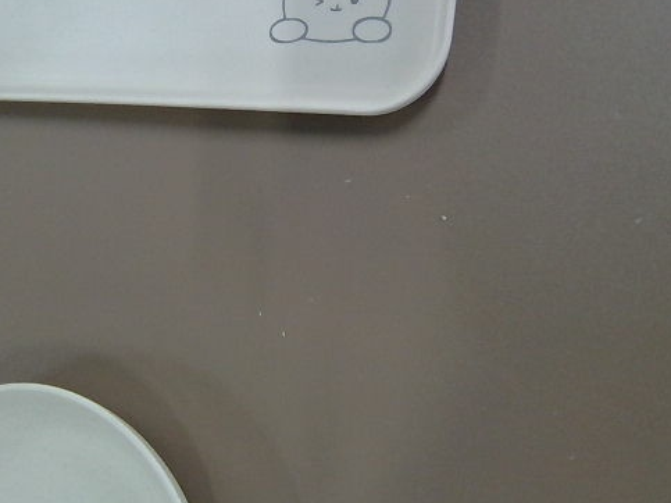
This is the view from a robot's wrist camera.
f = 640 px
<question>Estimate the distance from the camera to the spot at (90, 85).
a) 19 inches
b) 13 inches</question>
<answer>b</answer>
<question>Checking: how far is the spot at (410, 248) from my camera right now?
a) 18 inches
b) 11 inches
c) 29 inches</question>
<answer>b</answer>
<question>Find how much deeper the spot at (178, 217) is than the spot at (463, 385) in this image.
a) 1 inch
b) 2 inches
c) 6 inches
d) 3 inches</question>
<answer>b</answer>
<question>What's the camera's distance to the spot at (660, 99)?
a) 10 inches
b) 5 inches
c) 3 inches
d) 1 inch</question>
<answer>a</answer>
